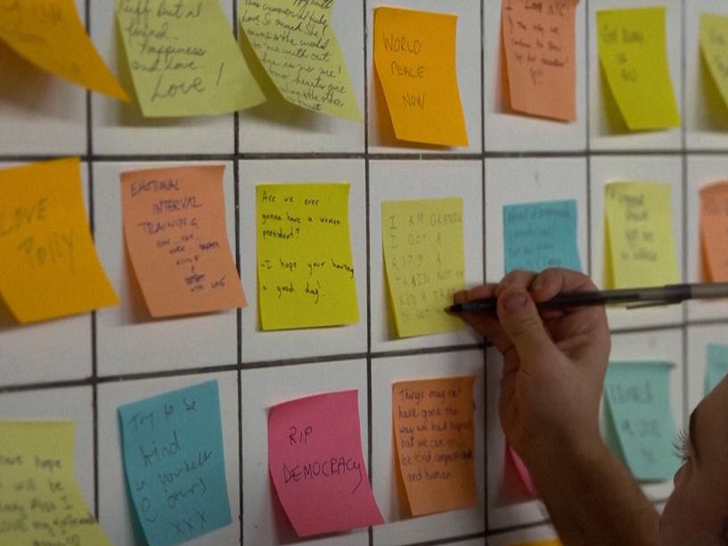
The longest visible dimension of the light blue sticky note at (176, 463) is 7.7 centimeters.
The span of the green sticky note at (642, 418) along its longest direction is 7.4 centimeters.
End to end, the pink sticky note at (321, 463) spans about 7.4 centimeters.
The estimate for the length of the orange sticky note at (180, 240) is 7.6 centimeters.
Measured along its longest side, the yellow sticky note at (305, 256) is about 7.5 centimeters.
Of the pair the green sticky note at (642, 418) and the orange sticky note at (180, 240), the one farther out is the green sticky note.
